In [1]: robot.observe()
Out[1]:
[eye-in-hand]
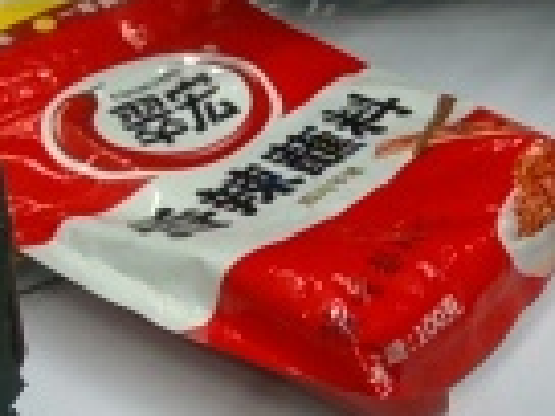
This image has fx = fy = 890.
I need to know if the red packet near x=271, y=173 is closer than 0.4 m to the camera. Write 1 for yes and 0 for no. 1
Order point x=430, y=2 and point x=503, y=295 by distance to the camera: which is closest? Point x=503, y=295
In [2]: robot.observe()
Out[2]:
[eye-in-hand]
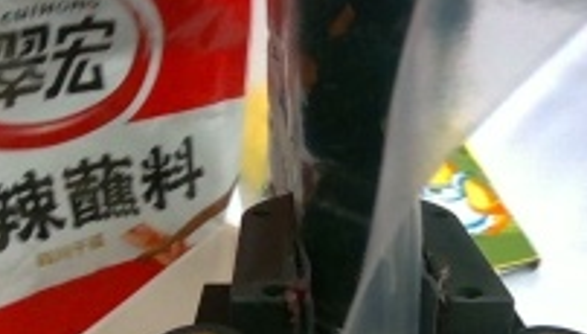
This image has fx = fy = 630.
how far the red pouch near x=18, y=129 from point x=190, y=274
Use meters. Roughly 0.09 m
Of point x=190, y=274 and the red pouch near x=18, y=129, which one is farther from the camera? Point x=190, y=274
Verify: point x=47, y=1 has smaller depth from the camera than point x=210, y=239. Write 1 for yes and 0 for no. 1
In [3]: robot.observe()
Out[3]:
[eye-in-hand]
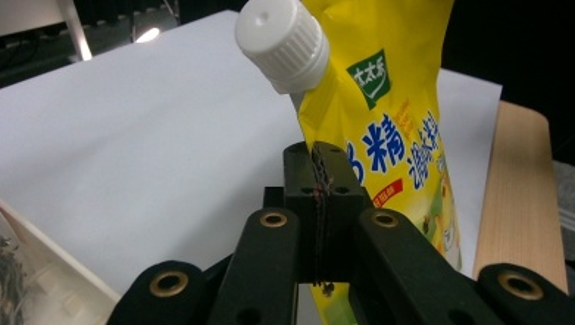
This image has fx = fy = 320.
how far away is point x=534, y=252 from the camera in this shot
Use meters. Roughly 0.28 m
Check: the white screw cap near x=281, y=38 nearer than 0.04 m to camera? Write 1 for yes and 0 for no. 0
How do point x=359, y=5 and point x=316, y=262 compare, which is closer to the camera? Point x=316, y=262
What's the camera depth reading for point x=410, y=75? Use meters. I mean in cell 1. Roughly 0.35 m
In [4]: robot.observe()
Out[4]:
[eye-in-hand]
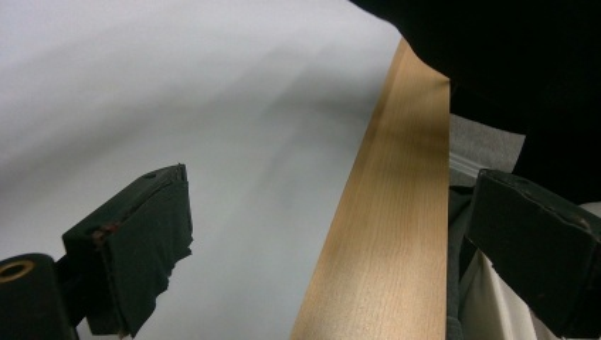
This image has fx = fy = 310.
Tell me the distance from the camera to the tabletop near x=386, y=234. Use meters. Roughly 0.20 m
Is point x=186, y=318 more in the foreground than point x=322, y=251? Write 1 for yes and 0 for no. 1
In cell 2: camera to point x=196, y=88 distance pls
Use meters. Roughly 0.23 m
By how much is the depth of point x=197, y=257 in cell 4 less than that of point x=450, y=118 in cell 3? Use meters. 0.25 m
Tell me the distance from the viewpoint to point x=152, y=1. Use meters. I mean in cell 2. Roughly 0.20 m
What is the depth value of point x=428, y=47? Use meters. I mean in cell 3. Roughly 0.16 m
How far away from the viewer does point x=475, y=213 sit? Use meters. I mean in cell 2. Roughly 0.35 m
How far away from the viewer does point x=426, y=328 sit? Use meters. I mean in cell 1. Roughly 0.21 m
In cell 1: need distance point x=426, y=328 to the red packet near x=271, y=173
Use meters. Roughly 0.09 m
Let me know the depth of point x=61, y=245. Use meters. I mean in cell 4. Roughly 0.13 m
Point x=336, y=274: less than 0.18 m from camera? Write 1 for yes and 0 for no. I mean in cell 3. 1
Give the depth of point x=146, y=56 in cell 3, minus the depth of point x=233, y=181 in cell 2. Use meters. 0.18 m
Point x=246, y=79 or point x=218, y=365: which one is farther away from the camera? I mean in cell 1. Point x=246, y=79
